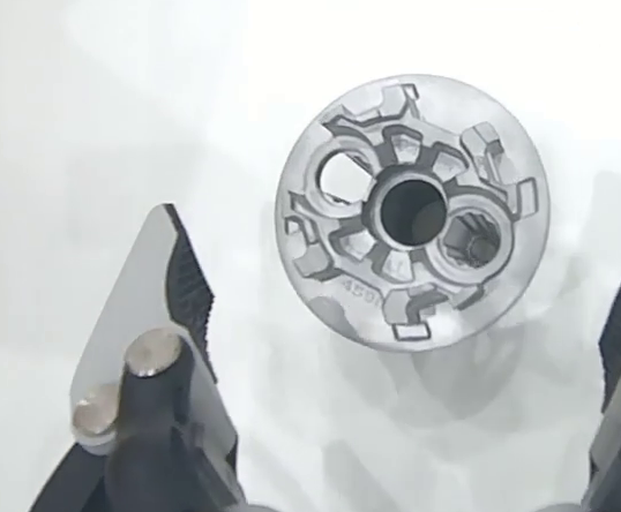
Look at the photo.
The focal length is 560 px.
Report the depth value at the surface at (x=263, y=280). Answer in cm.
18.8

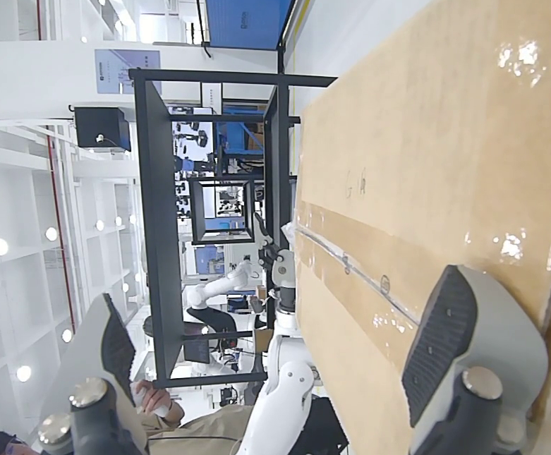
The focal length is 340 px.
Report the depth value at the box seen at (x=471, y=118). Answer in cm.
10.3

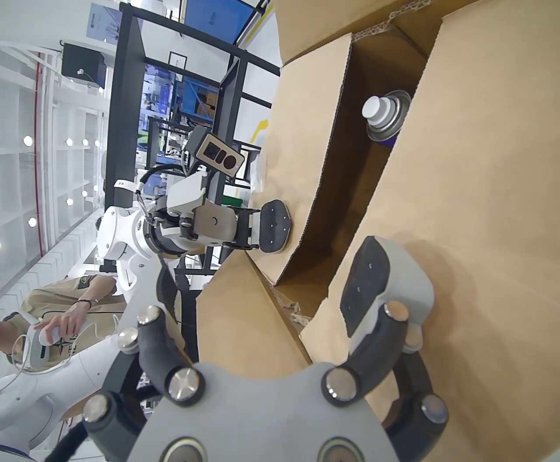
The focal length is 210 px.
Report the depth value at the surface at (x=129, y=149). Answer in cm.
75.9

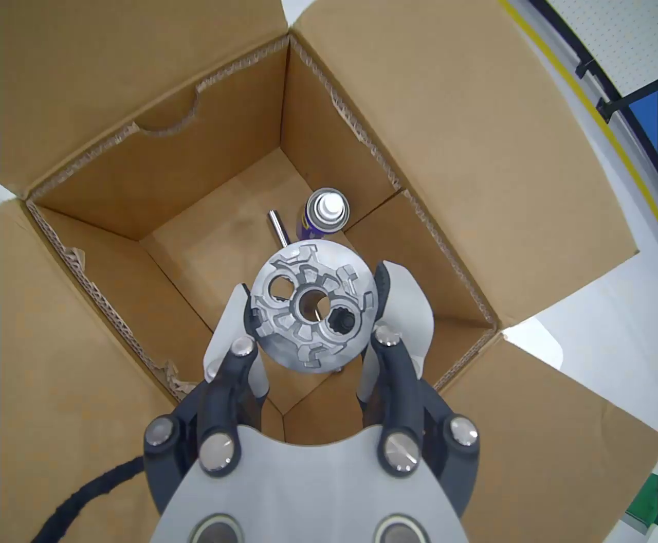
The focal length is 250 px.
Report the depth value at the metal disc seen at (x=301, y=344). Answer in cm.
10.9

